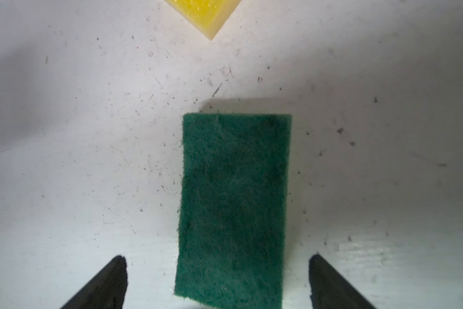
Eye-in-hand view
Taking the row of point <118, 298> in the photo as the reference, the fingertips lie above it.
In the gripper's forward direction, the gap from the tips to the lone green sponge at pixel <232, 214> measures 1.4 inches.
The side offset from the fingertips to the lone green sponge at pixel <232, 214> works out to 0.4 inches to the right.
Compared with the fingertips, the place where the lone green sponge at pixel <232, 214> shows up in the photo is higher.
